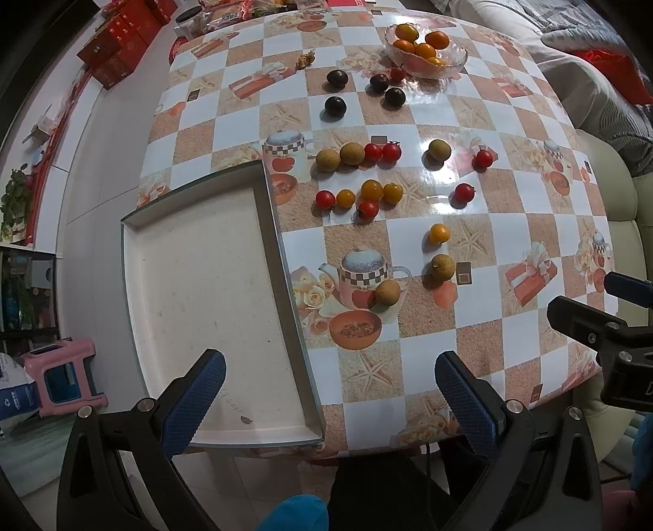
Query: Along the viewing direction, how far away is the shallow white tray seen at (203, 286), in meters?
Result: Roughly 0.260 m.
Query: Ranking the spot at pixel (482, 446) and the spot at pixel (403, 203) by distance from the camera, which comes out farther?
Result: Probably the spot at pixel (403, 203).
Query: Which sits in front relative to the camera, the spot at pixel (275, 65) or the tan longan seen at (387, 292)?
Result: The tan longan seen at (387, 292) is the nearer one.
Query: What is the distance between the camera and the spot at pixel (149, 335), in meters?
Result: Around 0.259 m.
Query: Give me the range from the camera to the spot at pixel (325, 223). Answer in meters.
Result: About 0.264 m from the camera.
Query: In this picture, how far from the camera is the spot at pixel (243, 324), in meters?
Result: The spot at pixel (243, 324) sits about 0.254 m away.
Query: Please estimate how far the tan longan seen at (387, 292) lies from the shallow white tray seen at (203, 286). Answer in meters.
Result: About 0.199 m, straight-line.
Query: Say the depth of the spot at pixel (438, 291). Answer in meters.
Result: Looks like 0.254 m.
